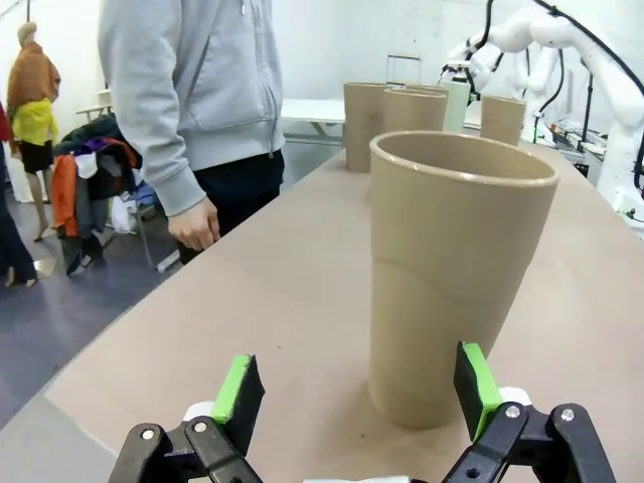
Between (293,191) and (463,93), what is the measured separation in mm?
691

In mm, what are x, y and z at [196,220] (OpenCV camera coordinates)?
(-229, -51, 635)

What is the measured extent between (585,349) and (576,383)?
4.8 centimetres

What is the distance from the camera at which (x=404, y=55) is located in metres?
2.116

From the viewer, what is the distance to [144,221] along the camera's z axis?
2474 mm

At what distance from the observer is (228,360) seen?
25.5cm

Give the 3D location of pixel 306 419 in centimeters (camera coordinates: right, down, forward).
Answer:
(-1.1, 10.7, 21.2)

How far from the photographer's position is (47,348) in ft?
4.432

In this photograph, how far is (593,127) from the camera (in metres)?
2.550

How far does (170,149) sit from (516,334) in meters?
0.574

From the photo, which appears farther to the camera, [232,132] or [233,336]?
[232,132]

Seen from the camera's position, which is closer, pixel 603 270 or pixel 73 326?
pixel 603 270

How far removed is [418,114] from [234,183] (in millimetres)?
401

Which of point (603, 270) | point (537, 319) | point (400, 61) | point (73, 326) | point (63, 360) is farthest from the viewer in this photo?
point (400, 61)

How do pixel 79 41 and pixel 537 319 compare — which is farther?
pixel 79 41

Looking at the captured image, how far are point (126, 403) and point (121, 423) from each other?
0.018 metres

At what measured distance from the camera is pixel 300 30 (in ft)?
8.017

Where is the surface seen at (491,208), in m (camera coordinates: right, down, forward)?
(0.059, -0.014, 0.119)

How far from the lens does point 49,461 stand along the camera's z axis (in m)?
0.157

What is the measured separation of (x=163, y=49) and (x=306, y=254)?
0.424 meters

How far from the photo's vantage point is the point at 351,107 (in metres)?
0.596

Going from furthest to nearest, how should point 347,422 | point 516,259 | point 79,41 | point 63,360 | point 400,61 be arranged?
point 79,41, point 400,61, point 63,360, point 347,422, point 516,259

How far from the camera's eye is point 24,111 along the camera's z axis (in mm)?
1805
